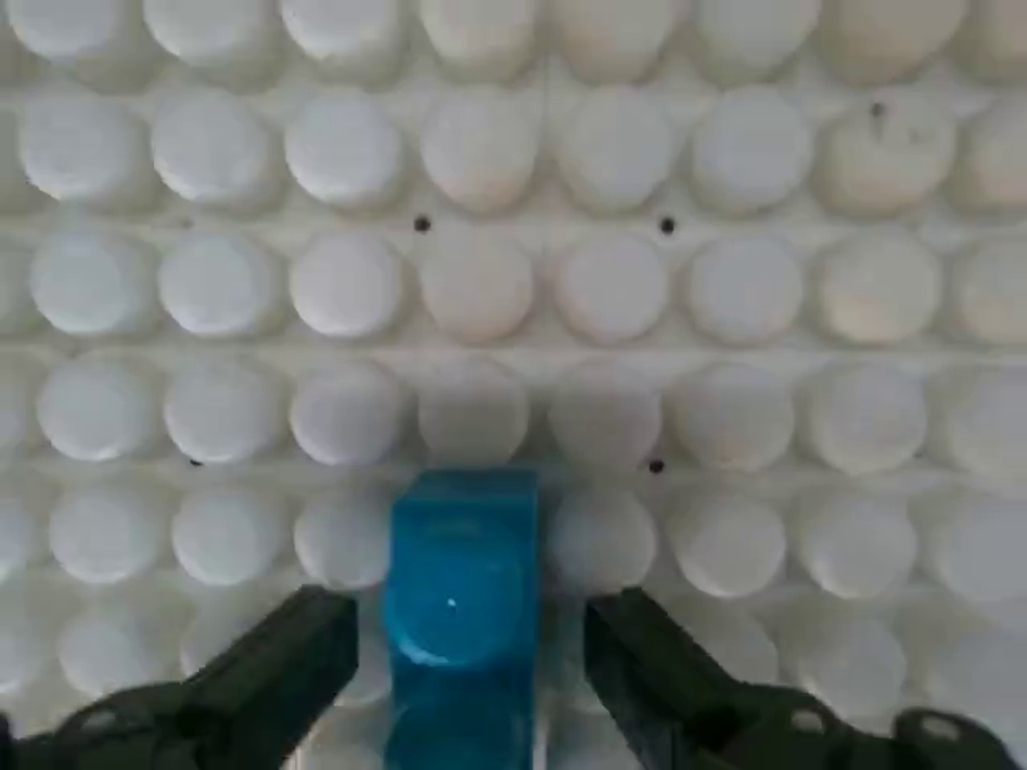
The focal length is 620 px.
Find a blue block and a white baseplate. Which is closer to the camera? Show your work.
Blue block: pixel (461, 589), depth: about 11.5 cm
White baseplate: pixel (440, 268), depth: about 14.6 cm
Compare the depths: 11.5 < 14.6
Closer to the camera: blue block
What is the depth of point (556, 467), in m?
0.155
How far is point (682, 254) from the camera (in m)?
0.148
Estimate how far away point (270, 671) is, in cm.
10.0
